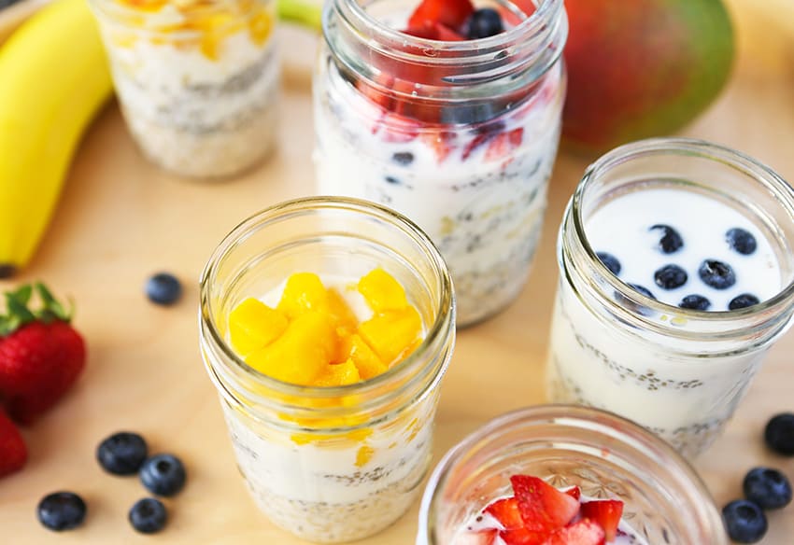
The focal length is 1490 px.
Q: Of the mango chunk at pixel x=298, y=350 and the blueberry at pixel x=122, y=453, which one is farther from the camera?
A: the blueberry
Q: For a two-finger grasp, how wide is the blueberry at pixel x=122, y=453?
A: 1.6 cm
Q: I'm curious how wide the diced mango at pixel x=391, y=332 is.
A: 1.7 cm
